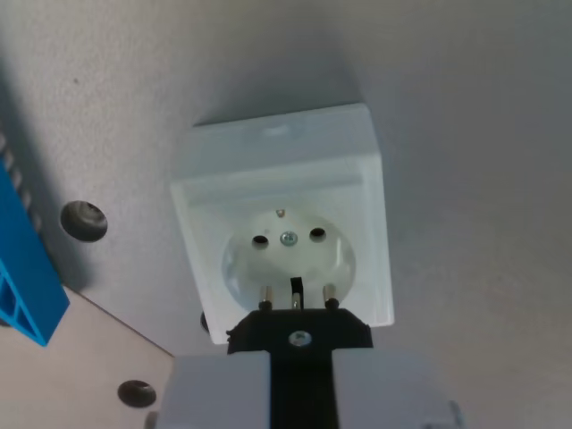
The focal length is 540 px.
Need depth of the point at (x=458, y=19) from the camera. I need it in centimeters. It's 17.7 cm away.
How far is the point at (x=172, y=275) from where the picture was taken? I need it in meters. 0.223 m.
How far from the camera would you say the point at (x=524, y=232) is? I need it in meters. Maybe 0.213 m.
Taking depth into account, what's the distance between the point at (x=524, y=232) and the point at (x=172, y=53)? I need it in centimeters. That's roughly 14.4 cm.
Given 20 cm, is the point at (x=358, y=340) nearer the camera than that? Yes.
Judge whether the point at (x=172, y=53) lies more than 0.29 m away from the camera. No.
